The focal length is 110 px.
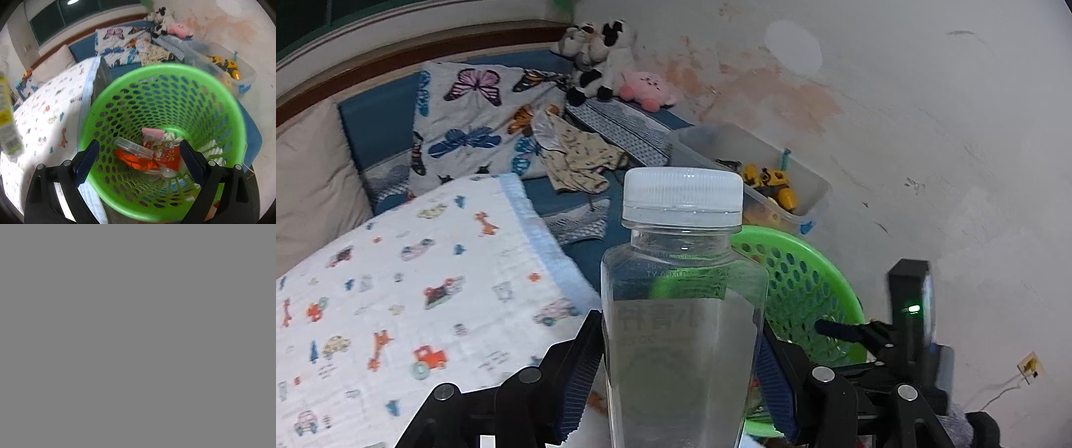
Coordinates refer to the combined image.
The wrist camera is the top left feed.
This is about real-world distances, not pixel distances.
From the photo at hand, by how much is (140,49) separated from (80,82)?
2.410ft

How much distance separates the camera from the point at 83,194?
0.397 ft

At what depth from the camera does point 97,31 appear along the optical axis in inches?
32.18

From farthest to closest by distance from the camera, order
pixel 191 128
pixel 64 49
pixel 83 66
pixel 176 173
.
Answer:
pixel 64 49, pixel 83 66, pixel 191 128, pixel 176 173

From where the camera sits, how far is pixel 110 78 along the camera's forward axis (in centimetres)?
56.8

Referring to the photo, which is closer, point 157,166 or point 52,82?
point 157,166

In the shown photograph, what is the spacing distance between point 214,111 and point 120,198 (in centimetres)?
21.5

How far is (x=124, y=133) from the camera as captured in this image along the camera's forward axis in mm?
288

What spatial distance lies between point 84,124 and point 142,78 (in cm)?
15.3

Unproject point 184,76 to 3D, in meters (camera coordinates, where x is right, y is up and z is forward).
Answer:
(0.092, 0.071, 0.190)

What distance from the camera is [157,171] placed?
8.93 inches

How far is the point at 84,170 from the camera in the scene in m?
0.07

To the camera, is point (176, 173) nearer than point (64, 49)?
Yes

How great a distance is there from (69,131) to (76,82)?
20.3cm

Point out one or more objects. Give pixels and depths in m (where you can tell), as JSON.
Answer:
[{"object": "blurred bottle", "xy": [7, 117]}, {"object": "clear plastic box", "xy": [133, 148]}, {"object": "pink packet", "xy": [152, 132], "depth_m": 0.334}, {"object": "green basket", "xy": [230, 110], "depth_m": 0.117}]

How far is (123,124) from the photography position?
10.85 inches

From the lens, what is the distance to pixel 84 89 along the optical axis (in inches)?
11.13

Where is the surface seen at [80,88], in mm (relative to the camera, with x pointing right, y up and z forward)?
(-179, 73, 293)
